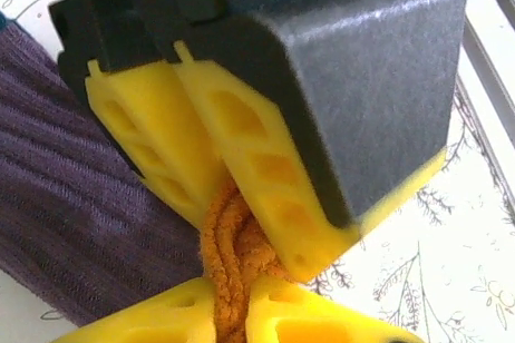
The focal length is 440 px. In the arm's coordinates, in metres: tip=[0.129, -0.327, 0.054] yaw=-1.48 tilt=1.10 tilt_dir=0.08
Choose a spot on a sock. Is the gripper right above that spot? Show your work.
Sock: pixel (7, 172)
Spot straight below the gripper: (230, 298)
Error right in the image ≈ -0.075 m
Error up in the image ≈ 0.051 m
Image right, in the arm's axes = (cos(yaw), sin(yaw)) = (cos(-1.48), sin(-1.48)) = (0.091, -0.996)
Image up, in the arm's axes = (-sin(yaw), cos(yaw)) = (0.996, 0.091)
Move = error right · image right + error up · image up = -0.075 · (0.091, -0.996) + 0.051 · (0.996, 0.091) = (0.044, 0.079) m
Goal = tip + move = (0.129, -0.327) + (0.044, 0.079) = (0.173, -0.248) m
Length of the move = √(0.044² + 0.079²) = 0.090 m
Lined up (within 0.02 m)? 0.090 ≥ 0.02, so no
